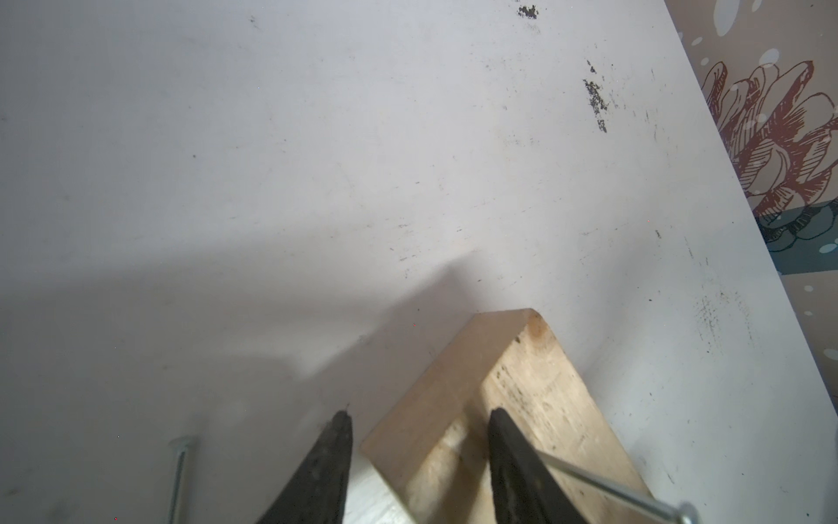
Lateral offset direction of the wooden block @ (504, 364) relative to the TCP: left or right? Right, I think.
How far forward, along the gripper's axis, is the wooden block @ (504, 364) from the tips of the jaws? 0.6 in or so.
